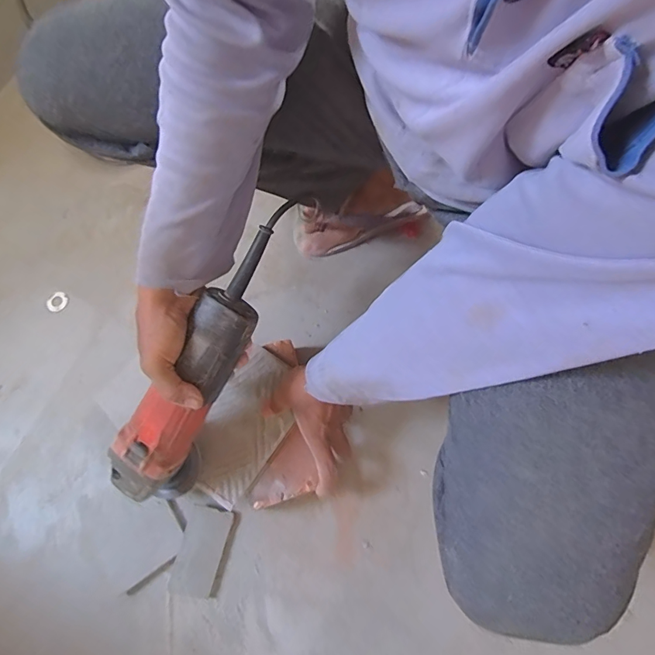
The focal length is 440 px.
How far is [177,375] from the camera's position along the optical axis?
38.4 cm

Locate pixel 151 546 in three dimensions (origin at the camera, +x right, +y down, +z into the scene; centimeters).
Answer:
(-20.8, 25.8, 51.3)

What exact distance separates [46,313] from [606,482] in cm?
68.7

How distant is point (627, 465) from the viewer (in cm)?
25.5

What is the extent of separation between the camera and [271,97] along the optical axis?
343 mm

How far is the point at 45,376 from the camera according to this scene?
0.59 metres

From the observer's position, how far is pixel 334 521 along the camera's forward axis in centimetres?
51.9

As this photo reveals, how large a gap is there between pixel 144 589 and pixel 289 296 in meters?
0.41

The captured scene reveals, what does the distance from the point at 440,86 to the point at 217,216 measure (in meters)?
0.21

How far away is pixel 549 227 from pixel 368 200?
40.9 cm

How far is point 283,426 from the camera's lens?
50.9 cm

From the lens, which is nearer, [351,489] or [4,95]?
[351,489]

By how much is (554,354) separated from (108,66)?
1.311ft

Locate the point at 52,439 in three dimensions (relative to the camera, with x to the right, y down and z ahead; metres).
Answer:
(-0.354, 0.144, 0.562)

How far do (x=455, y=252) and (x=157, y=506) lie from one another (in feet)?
1.51

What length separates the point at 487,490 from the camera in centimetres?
27.6

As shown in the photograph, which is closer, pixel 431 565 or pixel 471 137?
pixel 471 137

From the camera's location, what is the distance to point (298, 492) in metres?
0.50

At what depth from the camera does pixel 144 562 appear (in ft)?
1.67

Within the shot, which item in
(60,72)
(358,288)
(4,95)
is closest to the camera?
(60,72)

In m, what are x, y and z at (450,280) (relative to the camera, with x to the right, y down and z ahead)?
(0.077, -0.030, 0.275)

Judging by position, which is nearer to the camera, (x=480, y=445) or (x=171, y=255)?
(x=480, y=445)

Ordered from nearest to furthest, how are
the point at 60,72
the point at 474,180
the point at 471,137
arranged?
the point at 471,137, the point at 474,180, the point at 60,72
